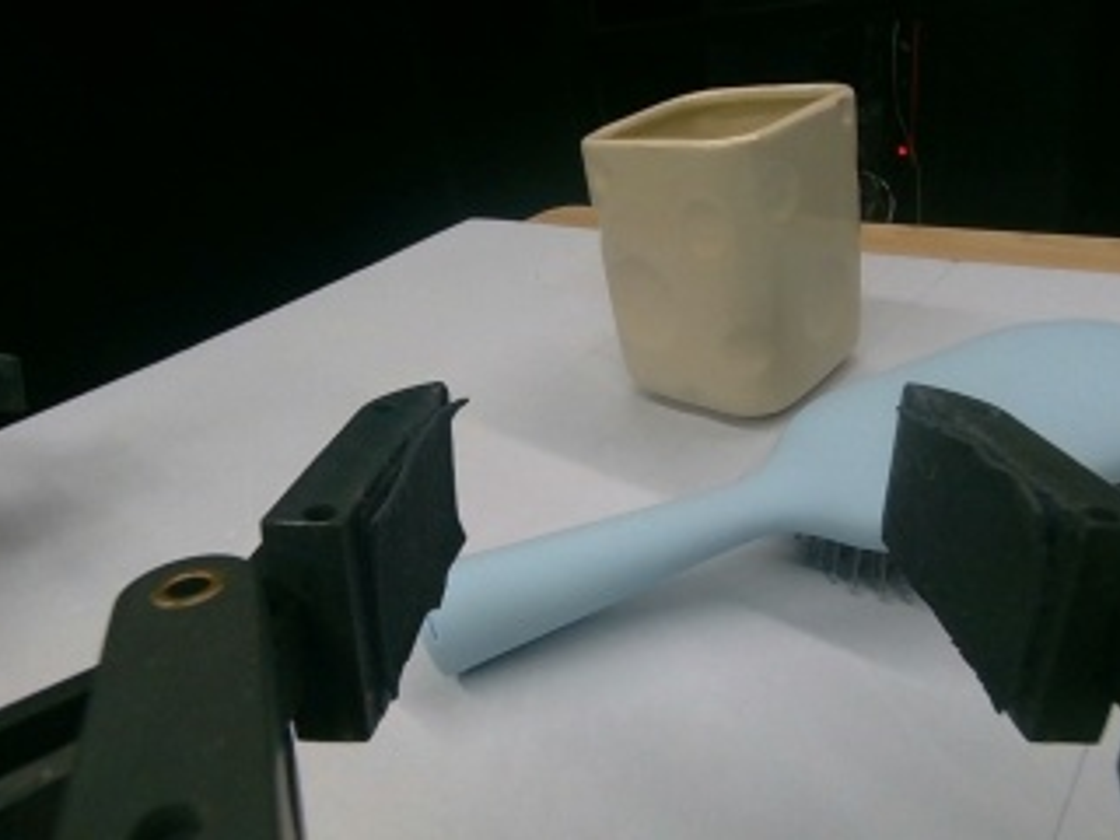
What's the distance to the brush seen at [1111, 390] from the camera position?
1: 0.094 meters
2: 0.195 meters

2

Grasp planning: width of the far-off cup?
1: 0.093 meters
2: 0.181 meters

1

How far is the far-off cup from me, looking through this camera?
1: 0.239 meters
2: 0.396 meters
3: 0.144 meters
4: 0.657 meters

1

